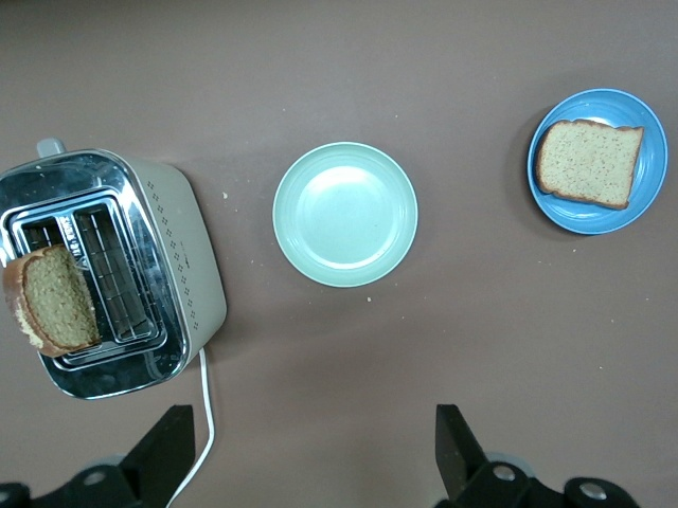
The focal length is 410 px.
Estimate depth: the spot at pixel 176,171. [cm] Roughly 53.2 cm.
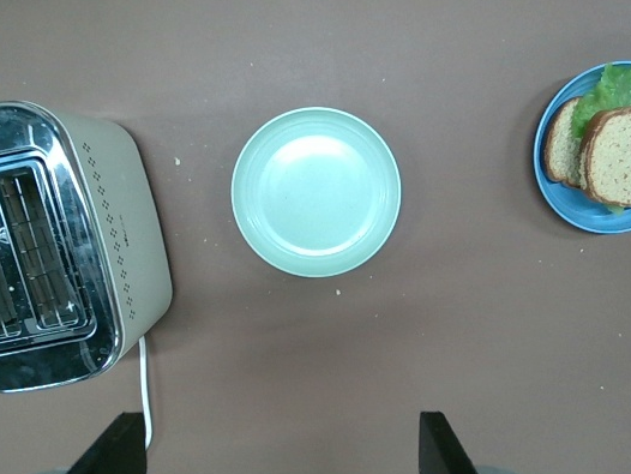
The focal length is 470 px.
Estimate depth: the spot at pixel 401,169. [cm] Roughly 56.6 cm.
